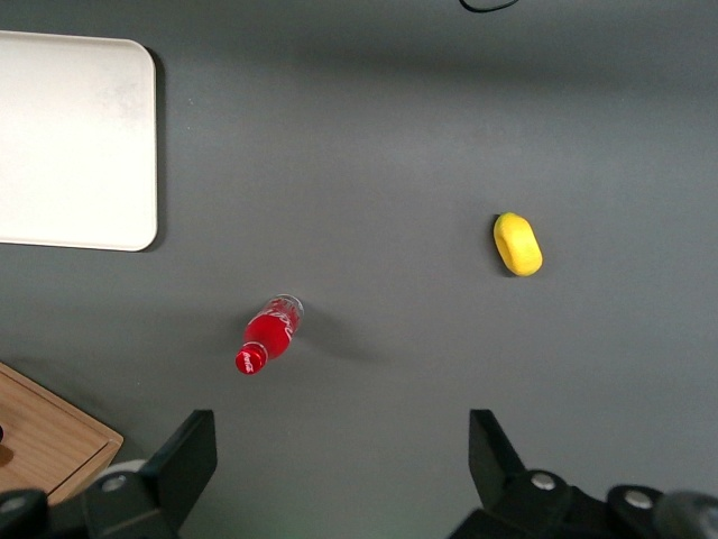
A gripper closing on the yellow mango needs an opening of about 5 cm.
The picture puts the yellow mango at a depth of 54 cm.
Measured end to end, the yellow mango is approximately 8 cm.
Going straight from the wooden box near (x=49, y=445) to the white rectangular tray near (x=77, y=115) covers 43 cm.
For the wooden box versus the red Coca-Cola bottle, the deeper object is the wooden box.
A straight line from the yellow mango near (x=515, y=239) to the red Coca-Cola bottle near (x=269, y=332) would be 32 cm long.
